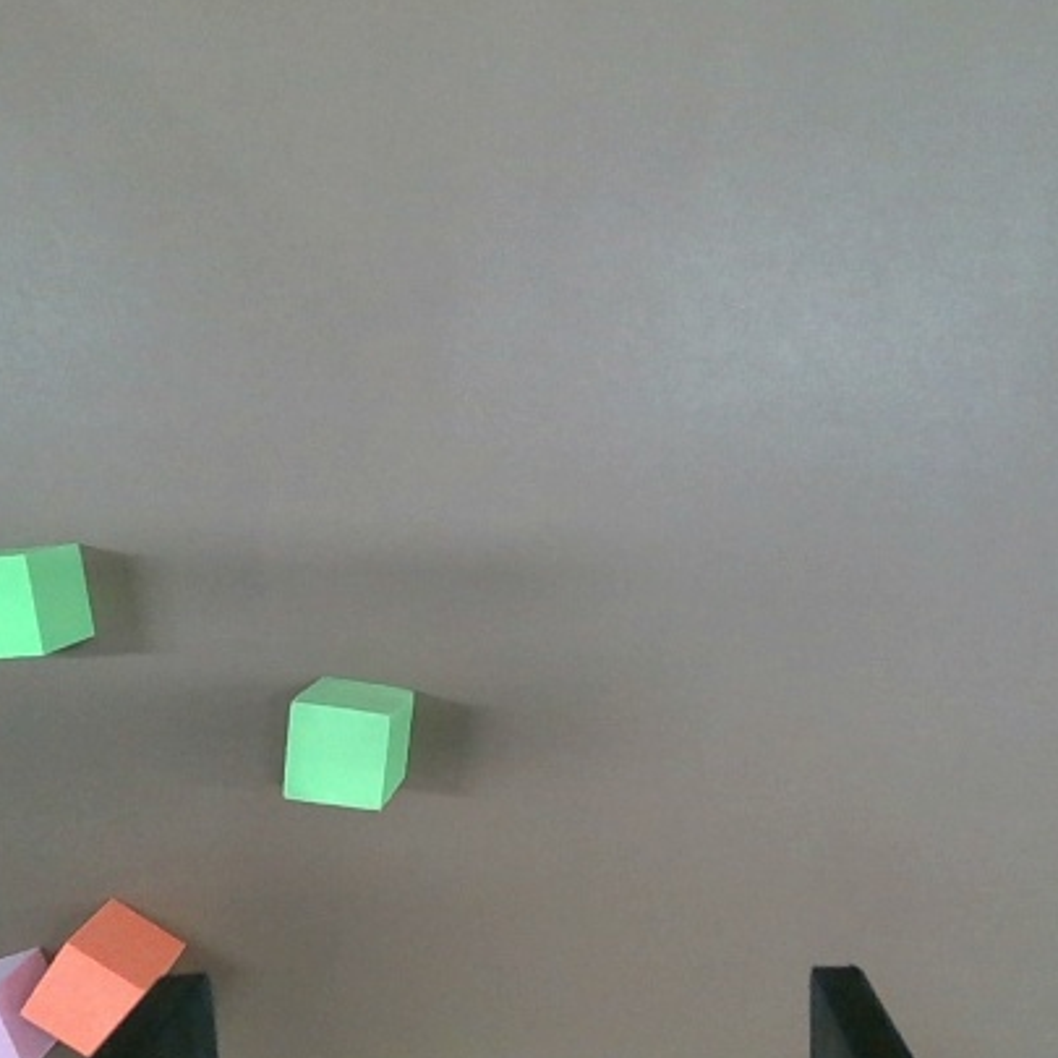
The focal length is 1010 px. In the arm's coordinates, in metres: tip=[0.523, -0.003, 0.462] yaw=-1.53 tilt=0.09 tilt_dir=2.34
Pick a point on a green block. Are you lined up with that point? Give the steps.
Green block: at (348, 727)
Going straight down, the gripper lands at: (612, 577)
Error right in the image: about -0.149 m
Error up in the image: about -0.077 m
Image right, in the arm's axes = (cos(yaw), sin(yaw)) = (cos(-1.53), sin(-1.53)) = (0.041, -0.999)
Image up, in the arm's axes = (-sin(yaw), cos(yaw)) = (0.999, 0.041)
Move = error right * image right + error up * image up = -0.149 * (0.041, -0.999) + (-0.077) * (0.999, 0.041) = (-0.083, 0.146) m
Goal = tip + move = (0.523, -0.003) + (-0.083, 0.146) = (0.440, 0.143) m
Distance to move = sqrt((-0.083)^2 + 0.146^2) = 0.168 m
Lined up (within 0.02 m)? 0.168 >= 0.02, so no
